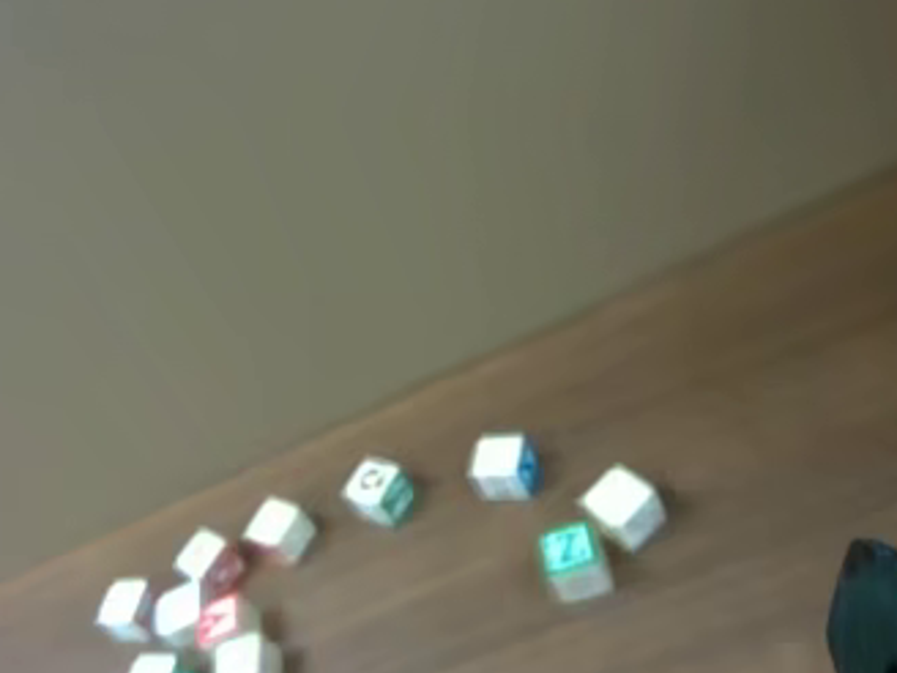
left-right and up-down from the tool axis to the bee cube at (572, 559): Right 92 mm, down 289 mm
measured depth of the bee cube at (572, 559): 497 mm
